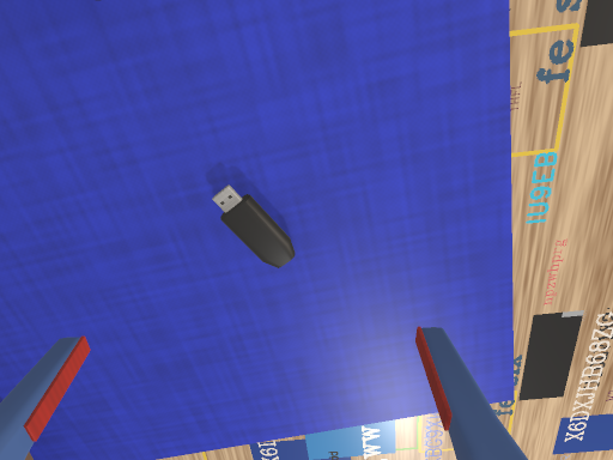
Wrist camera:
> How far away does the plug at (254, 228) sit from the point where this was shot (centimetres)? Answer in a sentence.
Looking through the camera, the plug at (254, 228) is about 14.6 cm away.
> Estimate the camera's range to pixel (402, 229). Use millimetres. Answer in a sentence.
The distance between the lens and pixel (402, 229) is 156 mm.
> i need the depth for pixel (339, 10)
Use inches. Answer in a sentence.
The z-distance from the camera to pixel (339, 10) is 4.8 in.
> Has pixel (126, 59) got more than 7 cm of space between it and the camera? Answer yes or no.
Yes
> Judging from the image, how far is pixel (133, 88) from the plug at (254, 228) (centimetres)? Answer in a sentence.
As the crow flies, pixel (133, 88) to the plug at (254, 228) is 6.0 cm.
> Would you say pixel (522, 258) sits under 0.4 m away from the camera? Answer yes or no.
Yes
